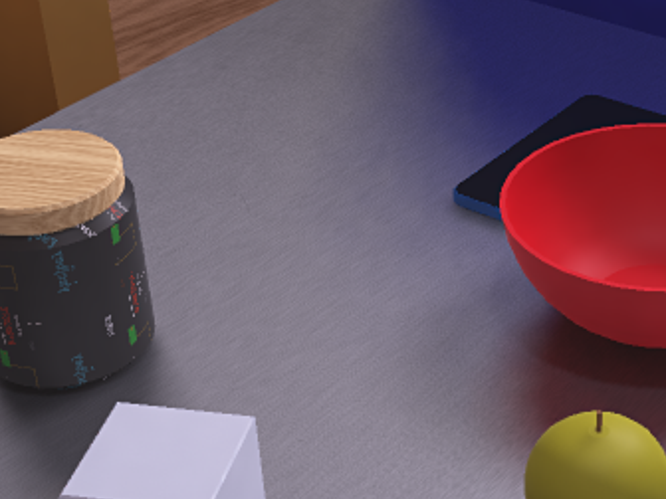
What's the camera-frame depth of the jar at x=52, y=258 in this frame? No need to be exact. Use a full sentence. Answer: In camera coordinates, the jar at x=52, y=258 has a depth of 78 cm.
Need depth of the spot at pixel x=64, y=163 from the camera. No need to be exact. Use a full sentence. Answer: The distance between the lens and the spot at pixel x=64, y=163 is 80 cm.
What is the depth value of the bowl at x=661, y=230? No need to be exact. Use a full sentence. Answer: In camera coordinates, the bowl at x=661, y=230 has a depth of 89 cm.
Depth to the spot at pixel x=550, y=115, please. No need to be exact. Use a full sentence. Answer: From the lens, the spot at pixel x=550, y=115 is about 104 cm away.
